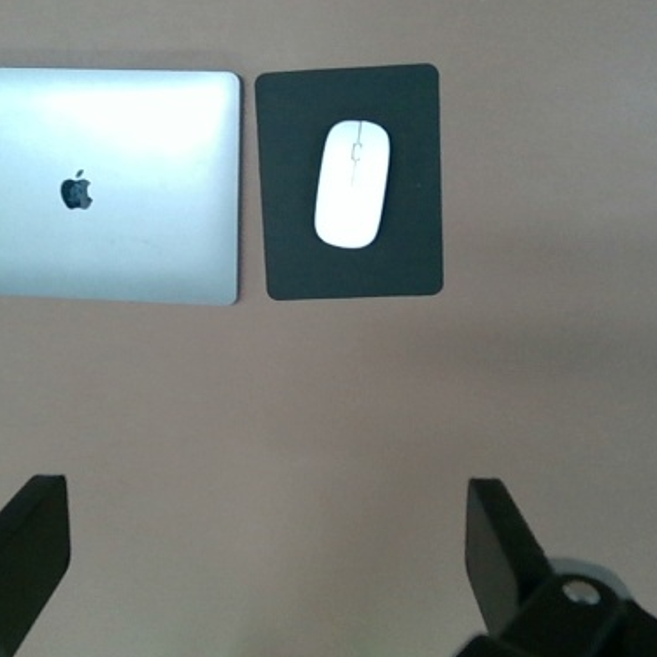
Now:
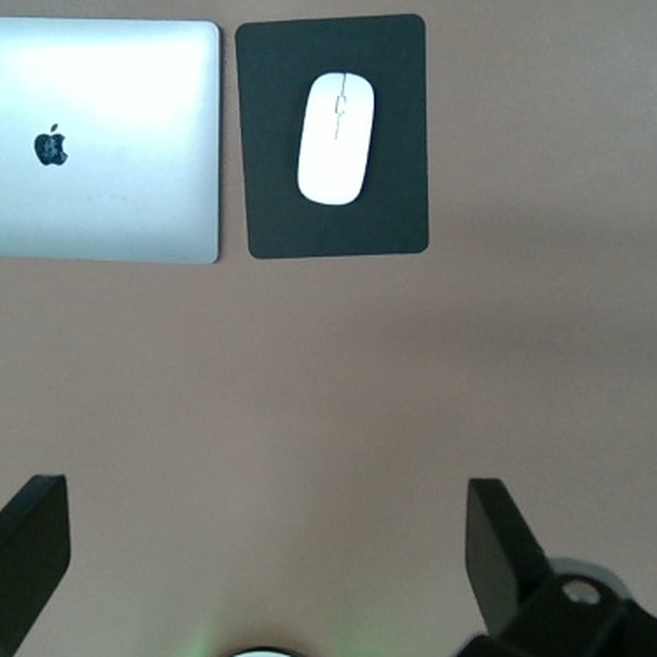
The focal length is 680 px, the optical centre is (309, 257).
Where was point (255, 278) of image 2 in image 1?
[274, 318]
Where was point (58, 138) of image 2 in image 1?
[83, 184]
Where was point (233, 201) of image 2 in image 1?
[252, 244]
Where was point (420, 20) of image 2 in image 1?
[434, 69]
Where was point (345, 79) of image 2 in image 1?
[361, 127]
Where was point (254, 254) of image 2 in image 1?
[272, 295]
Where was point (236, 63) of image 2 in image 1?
[255, 111]
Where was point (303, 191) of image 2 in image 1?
[320, 235]
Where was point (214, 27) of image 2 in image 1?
[234, 76]
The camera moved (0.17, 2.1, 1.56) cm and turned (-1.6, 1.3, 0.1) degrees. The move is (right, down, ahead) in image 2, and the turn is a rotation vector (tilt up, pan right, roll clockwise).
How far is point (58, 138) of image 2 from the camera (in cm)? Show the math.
Match in image 1: (83, 184)
Lens distortion: small
Without the rotation = (83, 184) rotated by (1.6, -1.3, -0.1) degrees = (65, 164)
Parallax in y = 164 - 138 = 26 px
Pixels from centre = 164 - 257 = -93 px
Depth = (focal length * move down - pixels from centre * move ahead) / parallax = (680 * 2.1 - (-93) * 1.56) / 26 = (1428 - (-145.08)) / 26 = 1573.08 / 26 = 60.5 cm
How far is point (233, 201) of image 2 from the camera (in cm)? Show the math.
Match in image 1: (252, 244)
Lens distortion: small
Without the rotation = (252, 244) rotated by (1.6, -1.3, -0.1) degrees = (236, 225)
Parallax in y = 225 - 201 = 24 px
Pixels from centre = 225 - 257 = -32 px
Depth = (focal length * move down - pixels from centre * move ahead) / parallax = (680 * 2.1 - (-32) * 1.56) / 24 = (1428 - (-49.92)) / 24 = 1477.92 / 24 = 61.6 cm
